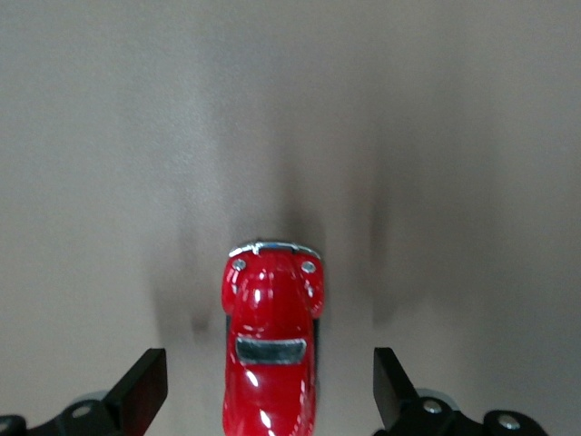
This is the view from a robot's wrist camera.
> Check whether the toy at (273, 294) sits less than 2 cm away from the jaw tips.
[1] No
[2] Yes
[1] No
